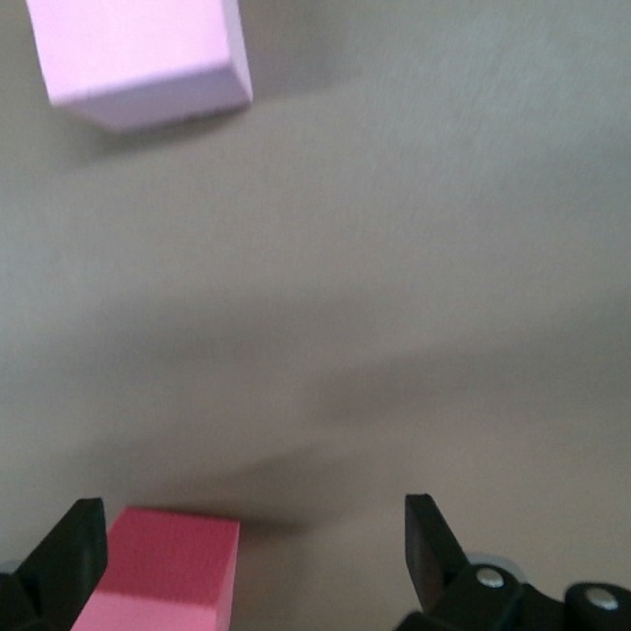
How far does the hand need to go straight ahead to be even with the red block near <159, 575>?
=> 1.7 inches
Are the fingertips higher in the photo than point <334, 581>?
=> yes
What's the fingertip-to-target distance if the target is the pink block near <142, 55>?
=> 5.8 inches
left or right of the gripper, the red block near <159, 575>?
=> left
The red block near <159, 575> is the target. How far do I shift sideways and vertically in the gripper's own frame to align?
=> left by 1.7 inches, down by 2.1 inches
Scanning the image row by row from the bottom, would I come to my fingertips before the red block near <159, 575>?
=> no
